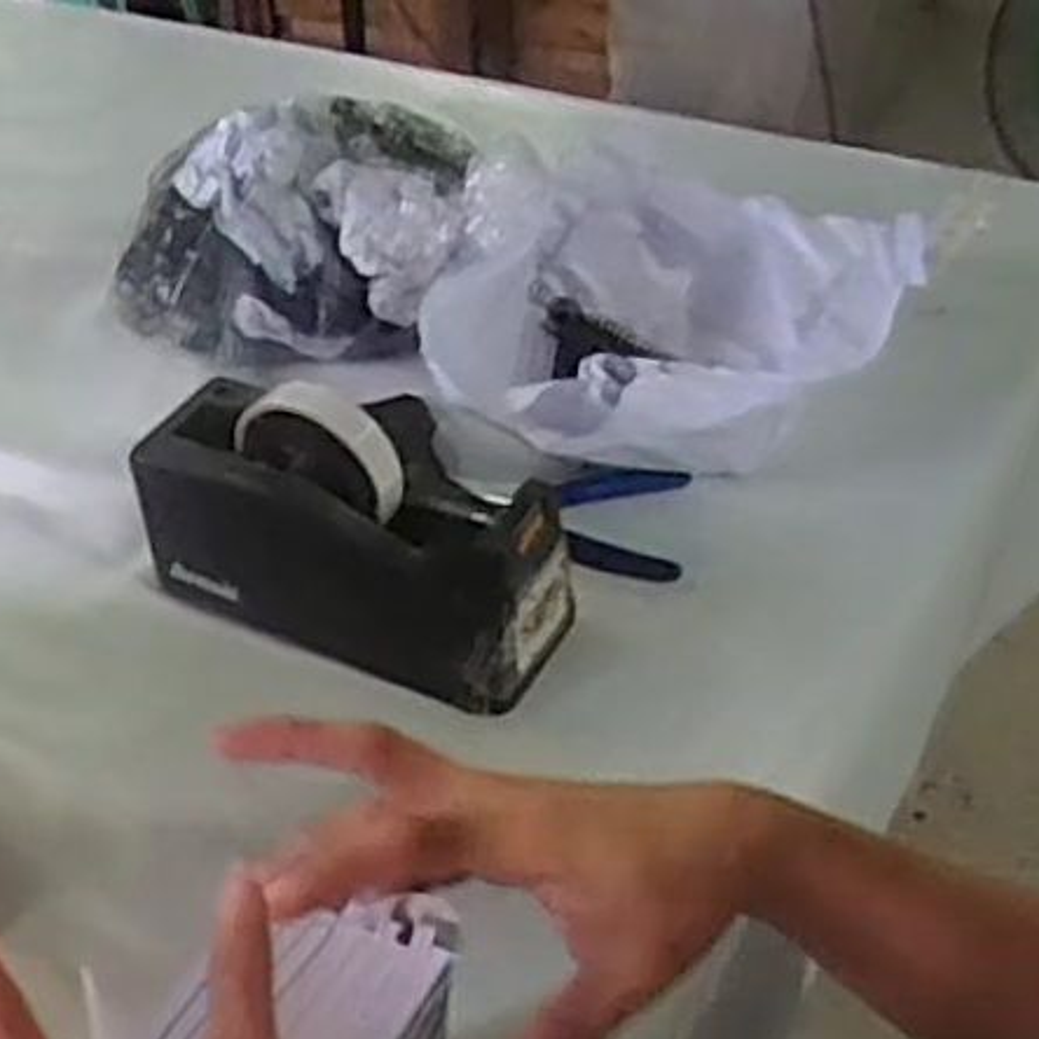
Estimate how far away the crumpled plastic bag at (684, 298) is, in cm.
77.6
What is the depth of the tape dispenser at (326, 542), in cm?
65.5
